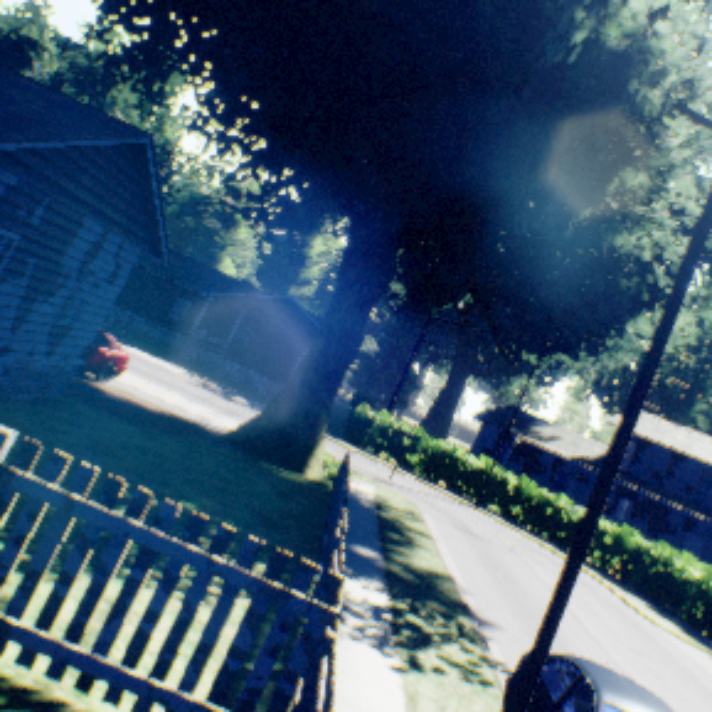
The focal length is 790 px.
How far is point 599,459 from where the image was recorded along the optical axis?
191 ft

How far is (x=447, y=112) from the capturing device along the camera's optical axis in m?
20.8

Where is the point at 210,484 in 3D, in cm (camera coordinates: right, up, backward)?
(-333, -288, -2002)

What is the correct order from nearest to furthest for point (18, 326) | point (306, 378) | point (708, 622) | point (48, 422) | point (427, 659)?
point (427, 659), point (18, 326), point (48, 422), point (306, 378), point (708, 622)

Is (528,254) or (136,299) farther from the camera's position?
(136,299)

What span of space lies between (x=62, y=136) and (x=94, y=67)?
61.7 metres

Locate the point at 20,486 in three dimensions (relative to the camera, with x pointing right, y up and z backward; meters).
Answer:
(-3.12, -1.16, -8.18)

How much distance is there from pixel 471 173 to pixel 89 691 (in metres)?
15.8

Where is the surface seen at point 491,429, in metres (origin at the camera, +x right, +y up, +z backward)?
(10.88, -5.39, -62.12)

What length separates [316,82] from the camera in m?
19.3

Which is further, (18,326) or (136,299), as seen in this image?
(136,299)

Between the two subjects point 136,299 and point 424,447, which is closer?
point 424,447

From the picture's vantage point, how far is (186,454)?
73.2 ft

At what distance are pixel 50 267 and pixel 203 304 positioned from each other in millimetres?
42910

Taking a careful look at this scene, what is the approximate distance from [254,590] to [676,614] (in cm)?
3085

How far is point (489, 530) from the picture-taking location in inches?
1370

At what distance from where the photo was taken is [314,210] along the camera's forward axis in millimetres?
24696

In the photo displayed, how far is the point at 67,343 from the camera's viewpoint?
21110mm

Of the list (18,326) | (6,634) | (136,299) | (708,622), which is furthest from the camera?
(136,299)

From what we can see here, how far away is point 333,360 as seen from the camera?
27868mm

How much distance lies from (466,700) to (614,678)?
277 centimetres

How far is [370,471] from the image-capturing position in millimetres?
37289

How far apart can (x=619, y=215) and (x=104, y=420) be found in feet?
52.6
